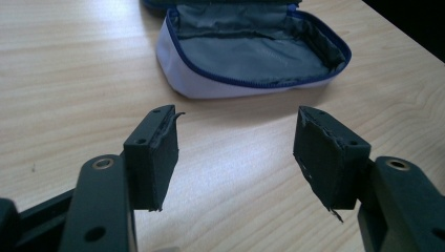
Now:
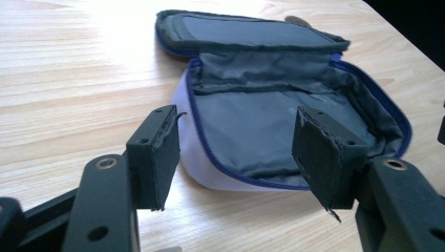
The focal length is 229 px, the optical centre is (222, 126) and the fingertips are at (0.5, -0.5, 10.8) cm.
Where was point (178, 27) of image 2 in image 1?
out of view
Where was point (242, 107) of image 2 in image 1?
[216, 48]
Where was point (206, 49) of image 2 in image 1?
[181, 2]
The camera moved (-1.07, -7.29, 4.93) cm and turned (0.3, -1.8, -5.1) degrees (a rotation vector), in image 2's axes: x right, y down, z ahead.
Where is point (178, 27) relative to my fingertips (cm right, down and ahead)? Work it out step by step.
Same point in image 1: out of view, so can't triangulate
Depth by eye ≈ 22.3 cm
Right of the camera = (x − centre x) × depth ÷ focal length = (178 − 222) × 22.3 ÷ 229 = -4.3 cm
Down from the camera = (y − centre y) × depth ÷ focal length = (27 − 126) × 22.3 ÷ 229 = -9.6 cm
From the fingertips = (right, down, depth) − fingertips = (-4.3, -9.6, 22.3) − (0.5, -0.5, 10.8) = (-4.8, -9.1, 11.5) cm
Would the fingertips close on that exact spot? no
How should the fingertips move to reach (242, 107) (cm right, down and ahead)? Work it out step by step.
Same point in image 1: (216, 48)
Lens distortion: small
Without the rotation = (216, 48) rotated by (-0.3, 1.8, 5.1) degrees = (230, 49)
Disparity in y = 49 − 107 = -58 px
Pixels from centre = 49 − 126 = -77 px
Depth = (focal length × move down − pixels from centre × move ahead) ÷ disparity = (229 × (-7.29) − (-77) × 4.93) ÷ (-58) = (-1669.41 − (-379.61)) ÷ (-58) = -1289.8 ÷ (-58) = 22.2 cm
Right of the camera = (x − centre x) × depth ÷ focal length = (242 − 222) × 22.2 ÷ 229 = 1.9 cm
Down from the camera = (y − centre y) × depth ÷ focal length = (107 − 126) × 22.2 ÷ 229 = -1.8 cm
From the fingertips = (right, down, depth) − fingertips = (1.9, -1.8, 22.2) − (0.5, -0.5, 10.8) = (1.4, -1.3, 11.4) cm
Would the fingertips close on that exact spot? no
